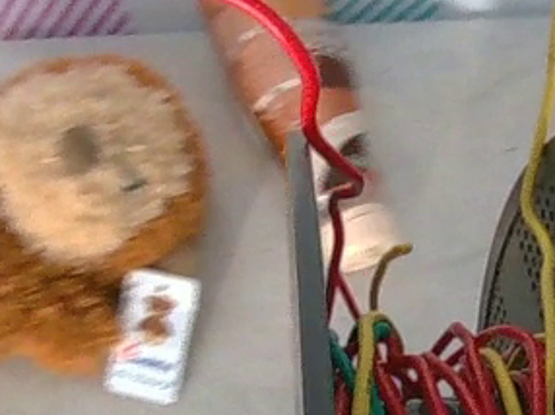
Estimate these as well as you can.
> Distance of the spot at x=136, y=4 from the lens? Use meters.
approx. 0.445 m
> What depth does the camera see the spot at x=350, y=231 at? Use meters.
approx. 0.329 m
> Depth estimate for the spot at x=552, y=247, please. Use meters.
approx. 0.163 m
